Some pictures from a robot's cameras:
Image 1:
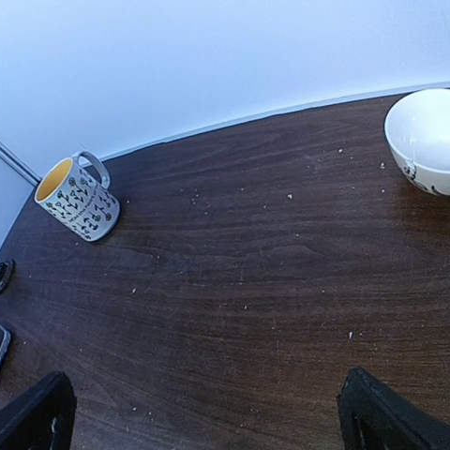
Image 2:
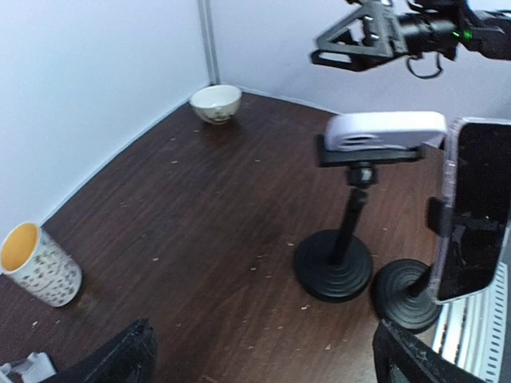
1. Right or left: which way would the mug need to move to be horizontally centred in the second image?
right
